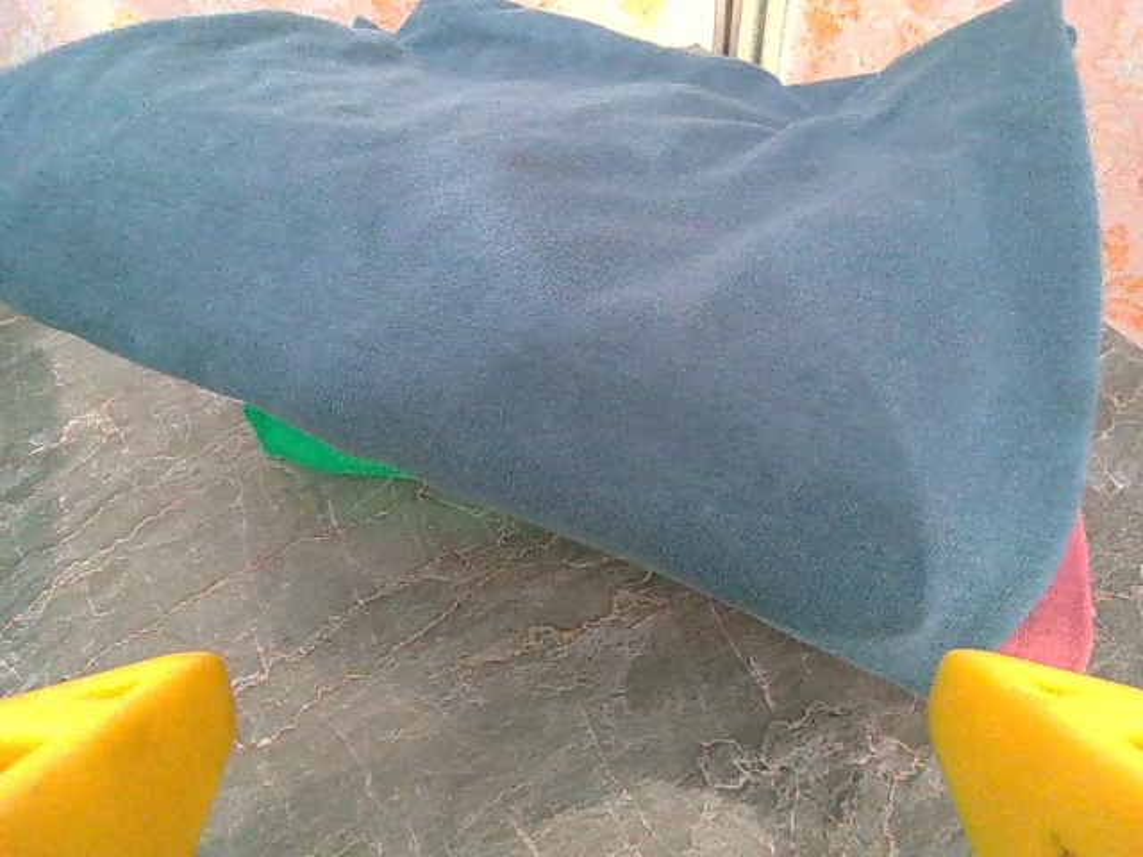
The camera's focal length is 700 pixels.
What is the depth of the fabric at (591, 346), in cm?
13.2
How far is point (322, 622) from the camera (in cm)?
17.8
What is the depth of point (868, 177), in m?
0.152
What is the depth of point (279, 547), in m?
0.195
